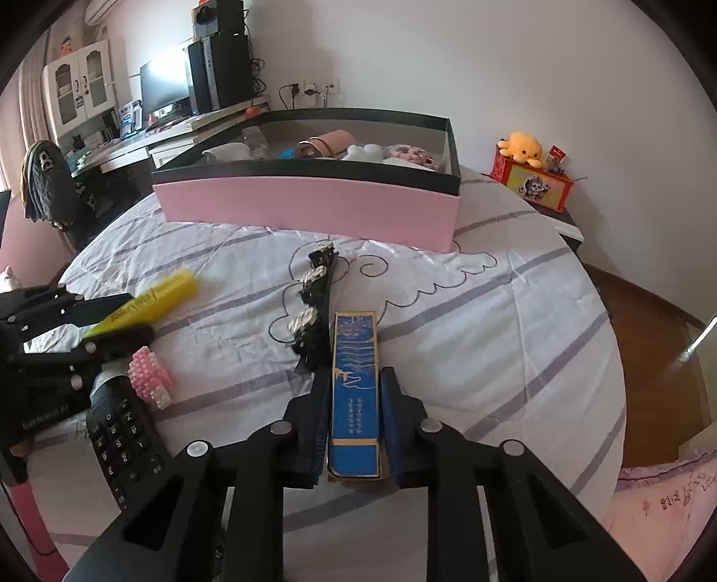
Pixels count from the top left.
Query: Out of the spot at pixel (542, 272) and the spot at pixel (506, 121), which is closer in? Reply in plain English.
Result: Closer: the spot at pixel (542, 272)
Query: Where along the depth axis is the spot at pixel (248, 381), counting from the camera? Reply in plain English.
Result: Its depth is about 13 centimetres.
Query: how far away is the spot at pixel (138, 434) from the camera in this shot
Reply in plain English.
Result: It's roughly 9 centimetres from the lens.
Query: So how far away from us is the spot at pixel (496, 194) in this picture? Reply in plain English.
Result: Somewhere near 25 centimetres.
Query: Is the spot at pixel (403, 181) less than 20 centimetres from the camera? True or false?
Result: True
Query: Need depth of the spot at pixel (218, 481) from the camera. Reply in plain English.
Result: 6 centimetres from the camera.
